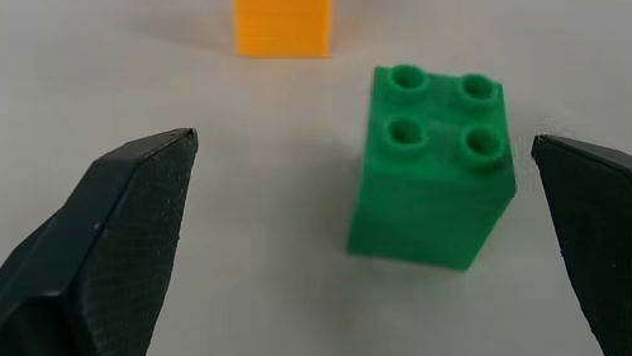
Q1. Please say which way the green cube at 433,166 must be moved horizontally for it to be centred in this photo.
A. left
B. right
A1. A

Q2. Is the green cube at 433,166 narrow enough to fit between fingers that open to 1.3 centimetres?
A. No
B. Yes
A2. A

